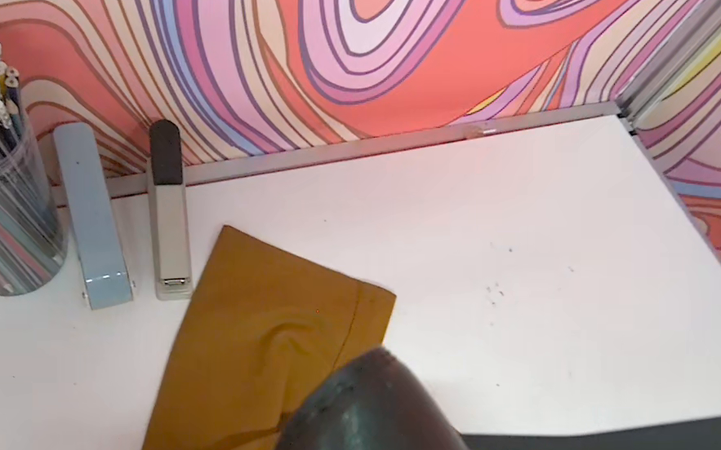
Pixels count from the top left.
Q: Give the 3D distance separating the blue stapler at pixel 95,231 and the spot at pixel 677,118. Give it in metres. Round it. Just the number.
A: 0.76
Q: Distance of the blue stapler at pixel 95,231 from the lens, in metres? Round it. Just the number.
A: 0.43
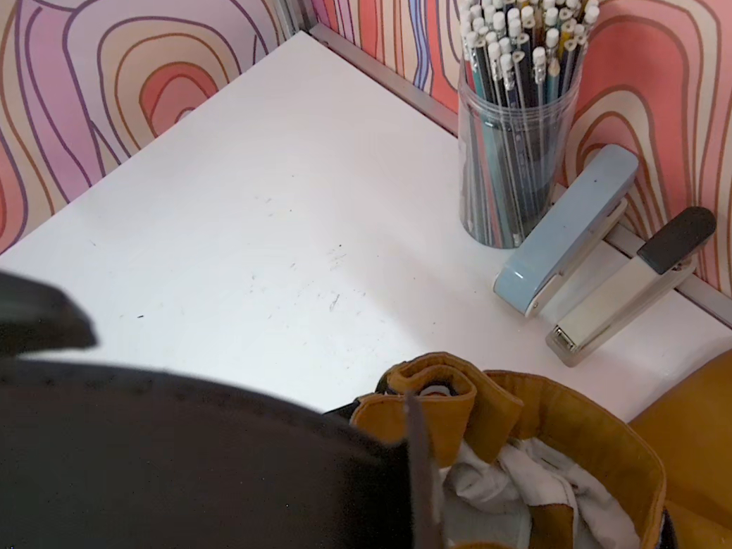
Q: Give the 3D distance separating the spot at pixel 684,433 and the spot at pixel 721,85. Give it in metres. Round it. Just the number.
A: 0.23
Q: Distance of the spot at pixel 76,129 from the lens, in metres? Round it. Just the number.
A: 0.59
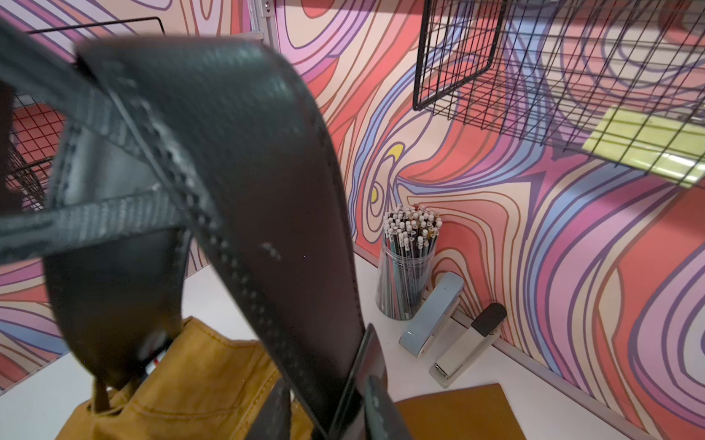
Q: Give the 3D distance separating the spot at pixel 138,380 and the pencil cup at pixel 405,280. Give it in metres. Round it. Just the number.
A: 0.39
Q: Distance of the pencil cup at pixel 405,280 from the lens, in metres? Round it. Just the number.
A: 0.46
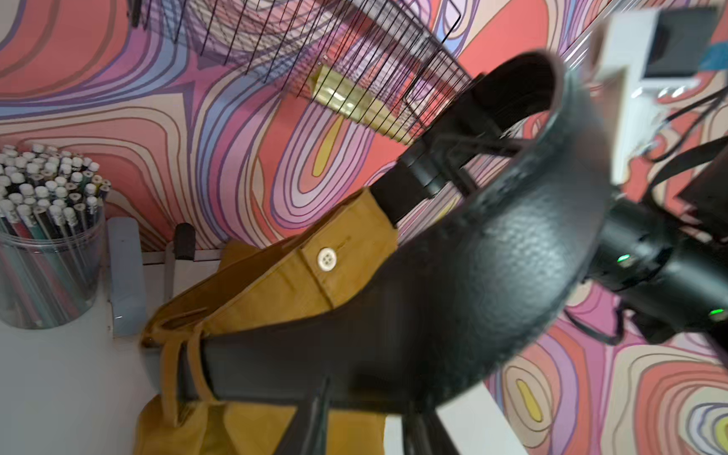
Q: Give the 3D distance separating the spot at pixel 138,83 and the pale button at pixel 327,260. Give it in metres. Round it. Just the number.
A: 0.30
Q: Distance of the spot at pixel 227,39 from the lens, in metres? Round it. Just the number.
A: 0.33
